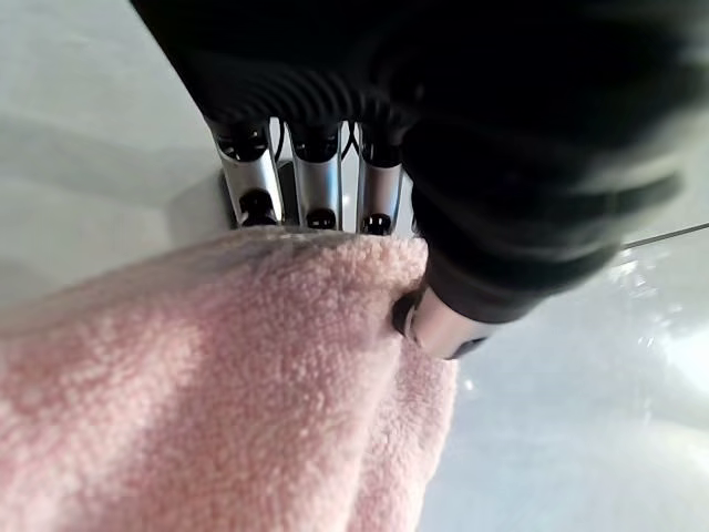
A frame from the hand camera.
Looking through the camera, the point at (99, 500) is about 123 mm away.
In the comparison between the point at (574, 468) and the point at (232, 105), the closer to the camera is the point at (232, 105).
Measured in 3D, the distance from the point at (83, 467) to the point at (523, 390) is 313 mm.
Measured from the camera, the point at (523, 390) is 317 mm away.
